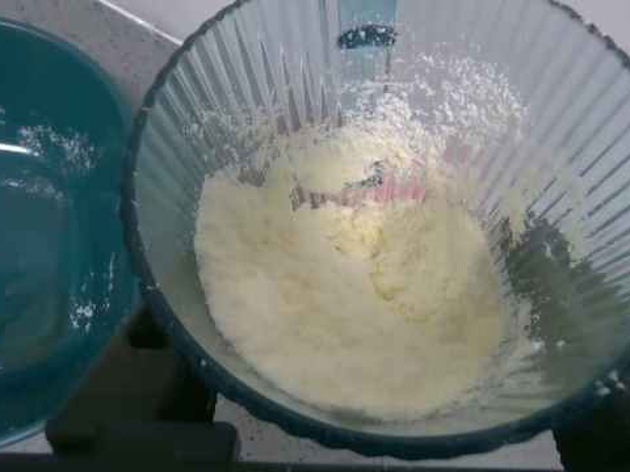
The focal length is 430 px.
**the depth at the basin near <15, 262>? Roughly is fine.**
0.26 metres.

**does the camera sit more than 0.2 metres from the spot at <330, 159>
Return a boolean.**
False

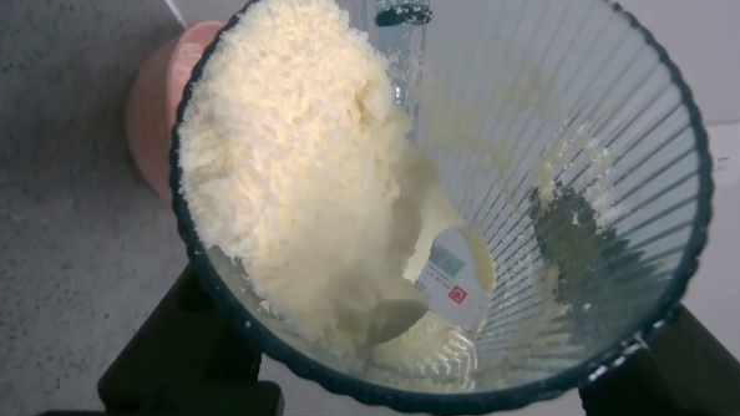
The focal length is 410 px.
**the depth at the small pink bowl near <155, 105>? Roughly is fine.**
0.24 metres.

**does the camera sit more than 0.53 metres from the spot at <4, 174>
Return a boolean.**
False

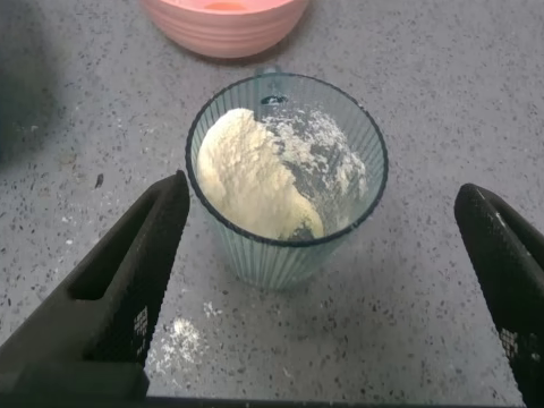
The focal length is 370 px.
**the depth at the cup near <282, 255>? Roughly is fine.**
0.14 metres.

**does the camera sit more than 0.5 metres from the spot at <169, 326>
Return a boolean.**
False

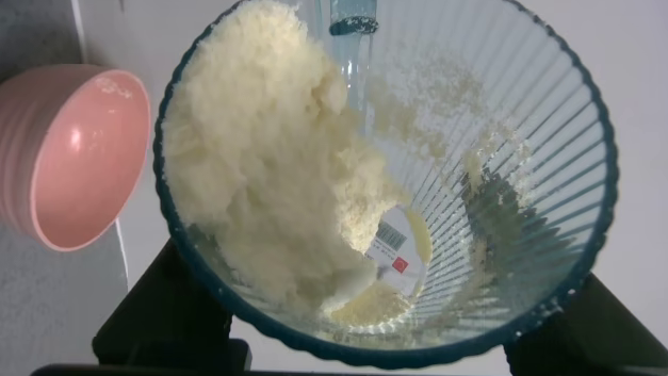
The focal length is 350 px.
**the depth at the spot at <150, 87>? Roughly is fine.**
0.33 metres.

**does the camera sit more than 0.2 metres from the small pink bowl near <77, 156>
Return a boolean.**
True

